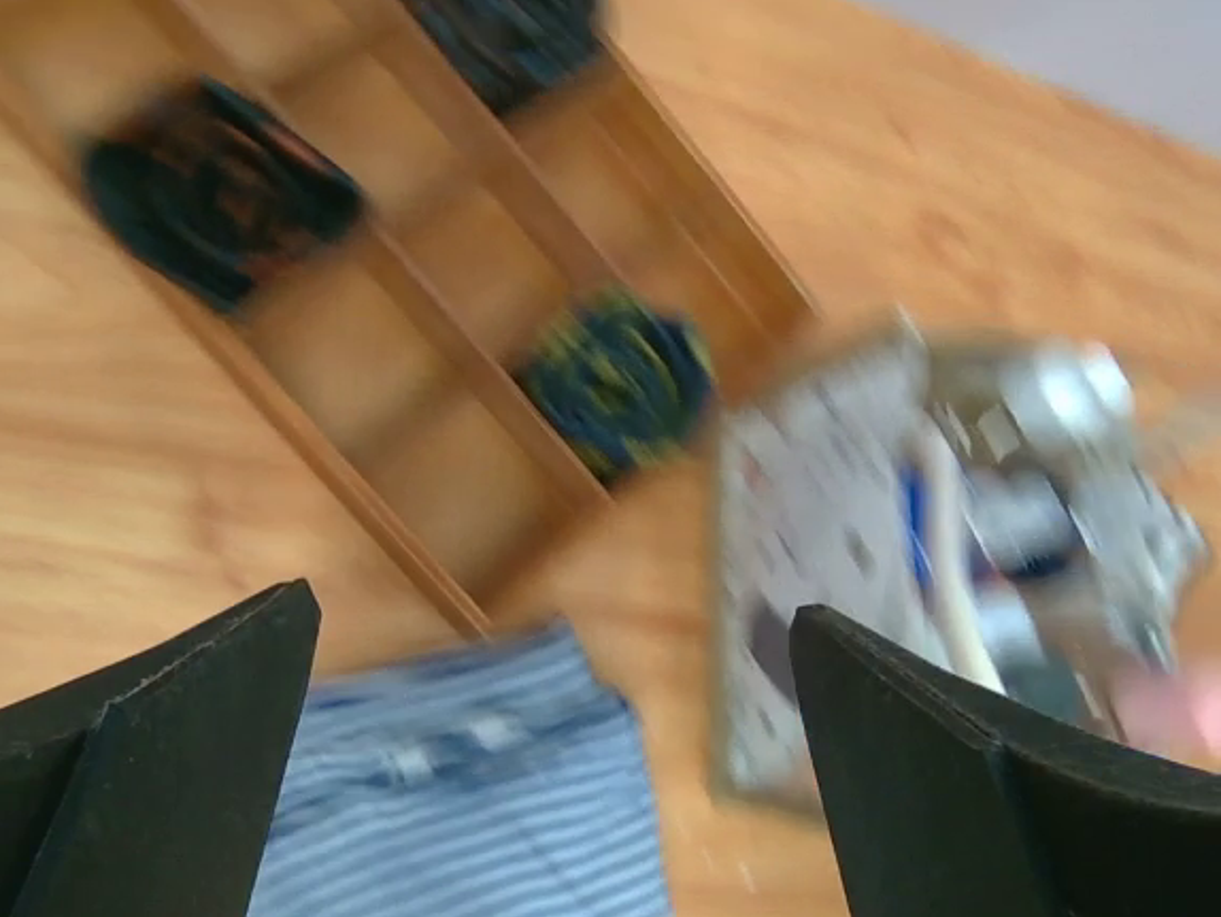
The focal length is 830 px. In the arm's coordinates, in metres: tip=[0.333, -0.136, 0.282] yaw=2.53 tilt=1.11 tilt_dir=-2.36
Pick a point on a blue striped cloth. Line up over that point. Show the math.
Blue striped cloth: pixel (462, 849)
Going straight down, the gripper lands at: (371, 658)
Offset right in the image ≈ 0.045 m
Offset up in the image ≈ -0.085 m
Image right, in the arm's axes = (cos(yaw), sin(yaw)) = (cos(2.53), sin(2.53)) = (-0.819, 0.574)
Image up, in the arm's axes = (-sin(yaw), cos(yaw)) = (-0.574, -0.819)
Move = offset right × image right + offset up × image up = 0.045 × (-0.819, 0.574) + (-0.085) × (-0.574, -0.819) = (0.012, 0.095) m
New position = tip + move = (0.333, -0.136) + (0.012, 0.095) = (0.345, -0.041) m
Length of the move = √(0.012² + 0.095²) = 0.096 m
Lined up before moving (within 0.02 m)? 0.096 ≥ 0.02, so no
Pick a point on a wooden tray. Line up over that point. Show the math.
Wooden tray: pixel (377, 356)
Going straight down, the gripper lands at: (371, 658)
Offset right in the image ≈ -0.007 m
Offset up in the image ≈ 0.150 m
Image right, in the arm's axes = (cos(yaw), sin(yaw)) = (cos(2.53), sin(2.53)) = (-0.819, 0.574)
Image up, in the arm's axes = (-sin(yaw), cos(yaw)) = (-0.574, -0.819)
Move = offset right × image right + offset up × image up = -0.007 × (-0.819, 0.574) + 0.150 × (-0.574, -0.819) = (-0.080, -0.127) m
New position = tip + move = (0.333, -0.136) + (-0.080, -0.127) = (0.253, -0.263) m
Length of the move = √((-0.080)² + (-0.127)²) = 0.150 m
Lined up before moving (within 0.02 m)? 0.150 ≥ 0.02, so no
